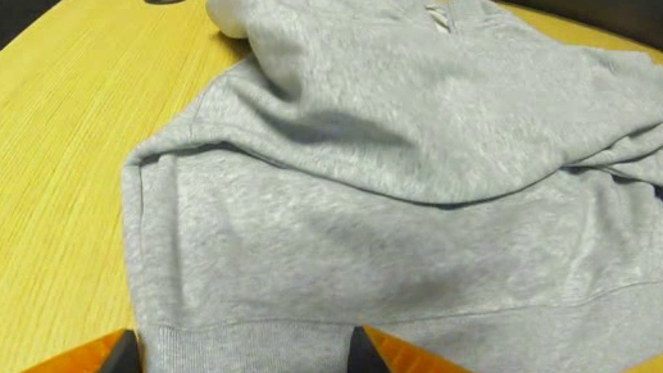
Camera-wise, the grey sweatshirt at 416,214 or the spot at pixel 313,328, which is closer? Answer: the spot at pixel 313,328
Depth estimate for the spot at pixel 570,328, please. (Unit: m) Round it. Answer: 0.17 m
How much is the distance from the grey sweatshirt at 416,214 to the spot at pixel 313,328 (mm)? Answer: 82 mm
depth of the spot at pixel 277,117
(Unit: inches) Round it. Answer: 9 in
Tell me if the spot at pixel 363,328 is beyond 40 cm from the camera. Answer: no
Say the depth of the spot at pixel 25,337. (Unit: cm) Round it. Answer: 13 cm
